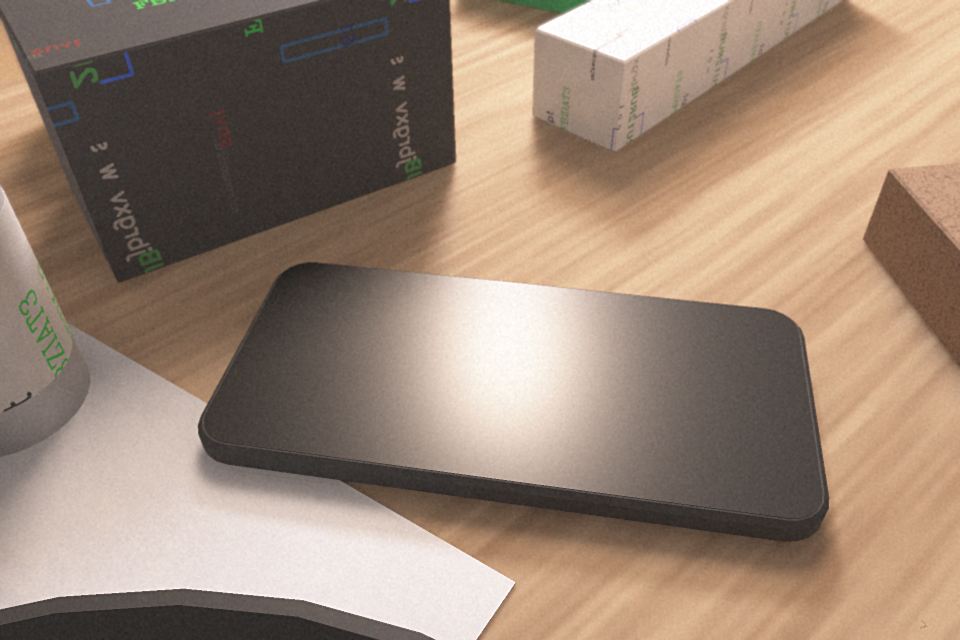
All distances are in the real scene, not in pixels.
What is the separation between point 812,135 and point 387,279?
7.41 inches

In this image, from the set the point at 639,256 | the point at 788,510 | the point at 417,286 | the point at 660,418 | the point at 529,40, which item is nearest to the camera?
the point at 788,510

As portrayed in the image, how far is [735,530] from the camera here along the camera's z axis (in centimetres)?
19.7

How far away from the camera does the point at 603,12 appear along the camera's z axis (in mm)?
332

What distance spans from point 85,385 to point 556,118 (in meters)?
0.202

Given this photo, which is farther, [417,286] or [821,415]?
[417,286]

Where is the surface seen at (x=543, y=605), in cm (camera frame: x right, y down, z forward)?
(1.4, 6.4, 18.9)

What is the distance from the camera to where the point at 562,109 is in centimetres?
33.4

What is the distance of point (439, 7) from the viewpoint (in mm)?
279

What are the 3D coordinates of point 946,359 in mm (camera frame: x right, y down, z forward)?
(135, 11, 243)

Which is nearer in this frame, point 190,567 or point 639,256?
point 190,567

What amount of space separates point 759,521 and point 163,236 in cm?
19.9

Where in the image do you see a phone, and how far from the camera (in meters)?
[529, 398], 0.222 meters

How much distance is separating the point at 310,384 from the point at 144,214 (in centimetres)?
8.6

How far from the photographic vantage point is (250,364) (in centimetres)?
23.3

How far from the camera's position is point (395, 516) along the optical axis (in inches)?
8.09

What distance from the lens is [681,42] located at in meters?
0.325

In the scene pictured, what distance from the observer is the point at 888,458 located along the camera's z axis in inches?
8.56
